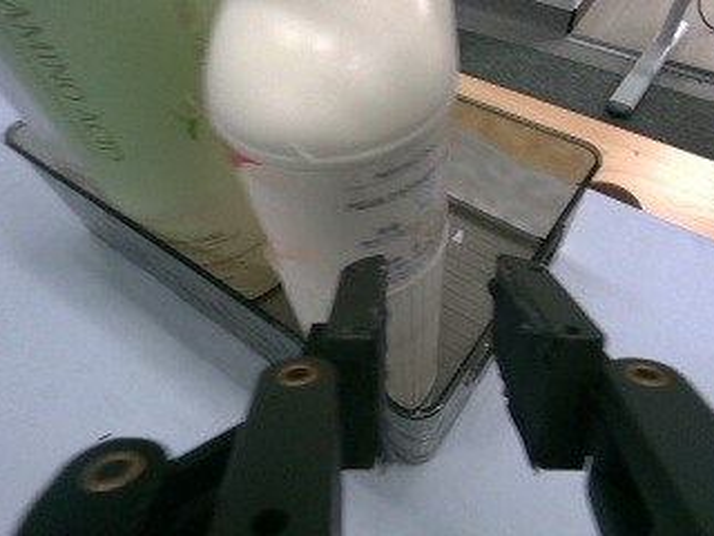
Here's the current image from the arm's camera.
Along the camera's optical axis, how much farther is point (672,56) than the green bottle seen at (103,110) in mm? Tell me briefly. Something like 1178 mm.
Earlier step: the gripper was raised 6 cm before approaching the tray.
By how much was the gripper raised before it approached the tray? It was raised 6 cm.
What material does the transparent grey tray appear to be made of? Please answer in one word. Plastic
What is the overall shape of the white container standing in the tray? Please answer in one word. Cylindrical
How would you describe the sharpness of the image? Somewhat soft and blurry
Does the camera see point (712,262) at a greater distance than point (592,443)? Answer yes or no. yes
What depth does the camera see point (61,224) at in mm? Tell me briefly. 330 mm from the camera.
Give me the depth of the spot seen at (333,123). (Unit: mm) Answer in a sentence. The spot seen at (333,123) sits about 92 mm away.
